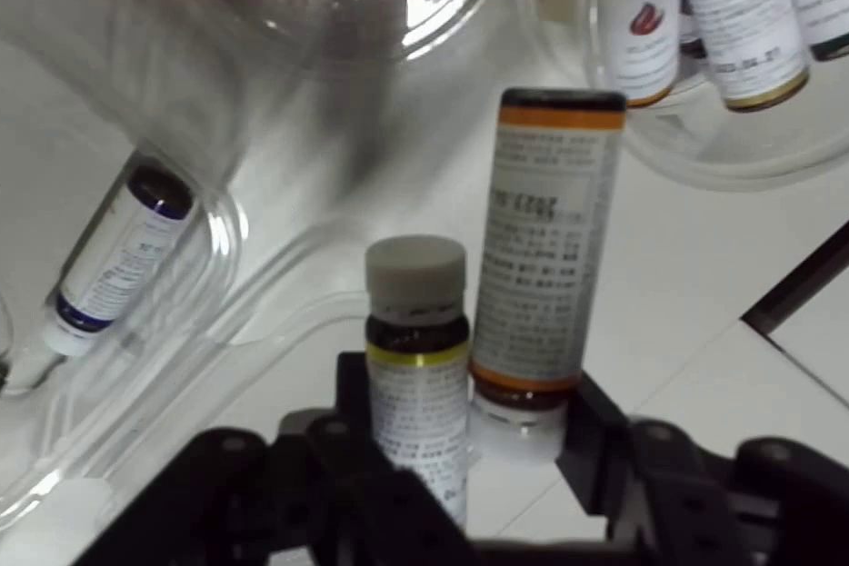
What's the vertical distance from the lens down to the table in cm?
24.7cm
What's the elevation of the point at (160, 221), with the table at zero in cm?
2.1cm
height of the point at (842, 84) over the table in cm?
2.4cm
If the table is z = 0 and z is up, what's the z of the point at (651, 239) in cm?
0.0cm
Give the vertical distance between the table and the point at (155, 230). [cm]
2.1cm
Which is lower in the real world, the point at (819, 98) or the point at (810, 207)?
the point at (810, 207)
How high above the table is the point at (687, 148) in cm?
2.7cm
